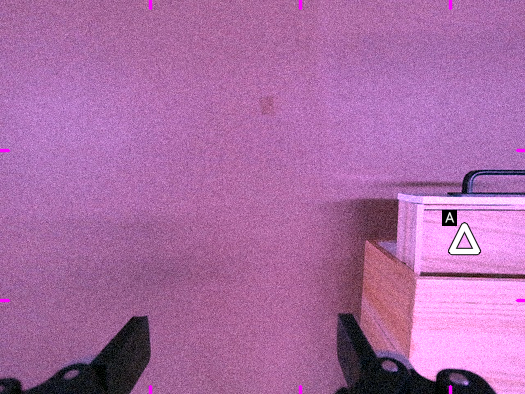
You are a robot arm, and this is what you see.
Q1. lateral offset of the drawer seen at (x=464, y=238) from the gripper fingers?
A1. 272mm right

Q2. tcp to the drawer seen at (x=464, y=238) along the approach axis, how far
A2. 250mm

